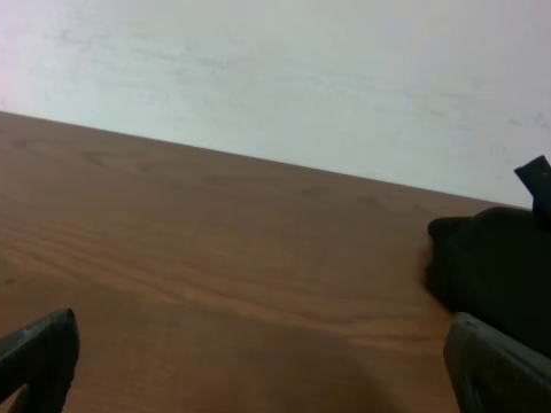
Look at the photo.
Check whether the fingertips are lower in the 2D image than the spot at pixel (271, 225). Yes.
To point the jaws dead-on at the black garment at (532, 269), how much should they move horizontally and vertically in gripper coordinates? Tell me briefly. You'd move 210mm to the right and 94mm down.
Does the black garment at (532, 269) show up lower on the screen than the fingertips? No.
